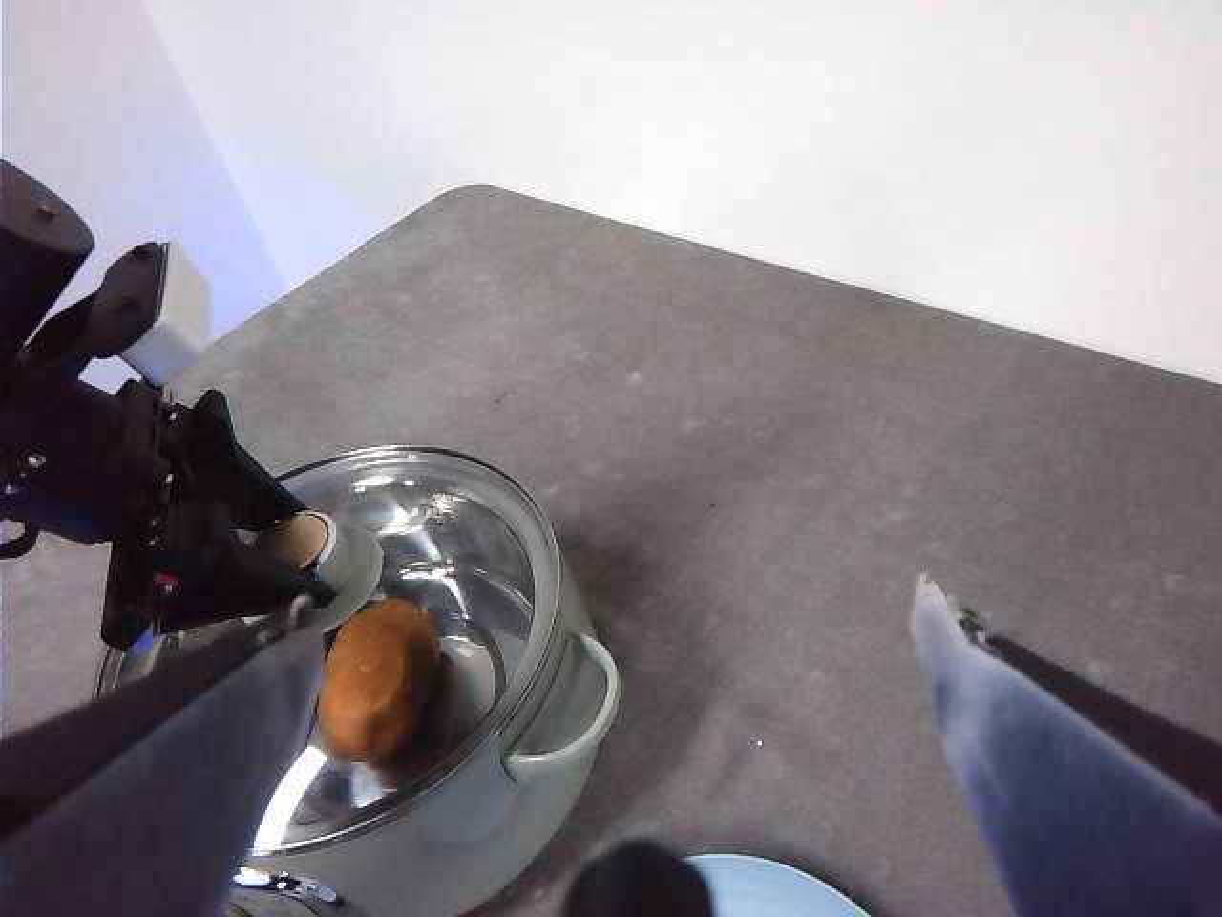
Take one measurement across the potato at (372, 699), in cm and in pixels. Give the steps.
Physical size: about 8.9 cm
Opposite edges: (352, 761), (406, 600)
Size in pixels = sqrt((406 - 352)^2 + (761 - 600)^2) = 170 px
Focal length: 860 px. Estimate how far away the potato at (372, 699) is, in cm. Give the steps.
Distance = focal length * physical size / size in pixels = 860 * 8.9 / 170 = 45.0 cm
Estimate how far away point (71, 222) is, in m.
0.295
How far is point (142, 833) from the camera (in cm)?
8.6
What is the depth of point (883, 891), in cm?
43.4
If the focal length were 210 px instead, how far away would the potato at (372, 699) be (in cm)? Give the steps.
Distance = focal length * physical size / size in pixels = 210 * 8.9 / 170 = 11.0 cm
